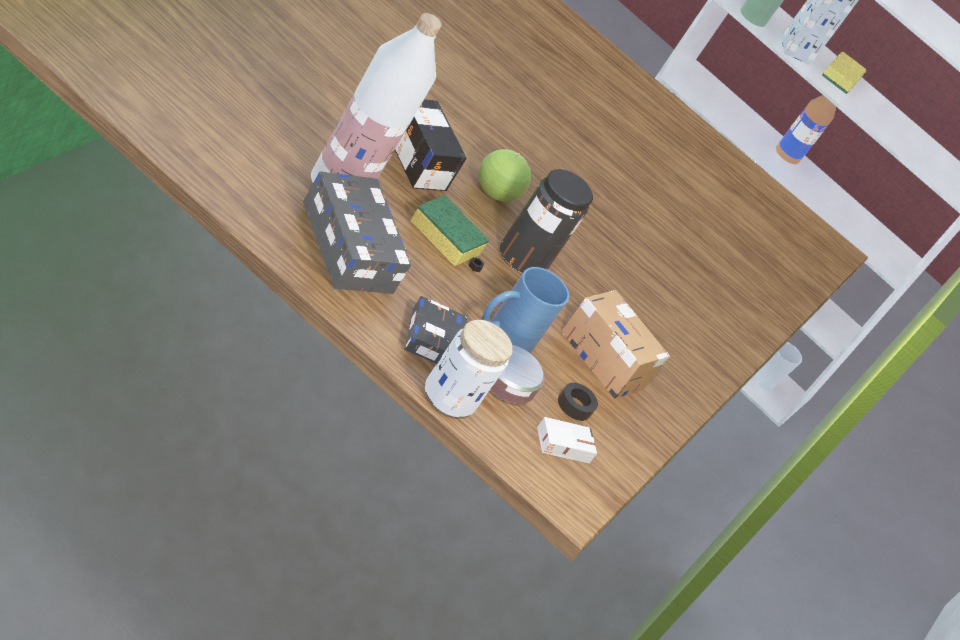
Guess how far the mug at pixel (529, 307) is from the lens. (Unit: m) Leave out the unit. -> 2.43
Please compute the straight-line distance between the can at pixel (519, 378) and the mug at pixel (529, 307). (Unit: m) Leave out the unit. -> 0.10
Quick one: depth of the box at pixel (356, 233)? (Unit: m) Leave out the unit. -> 2.41
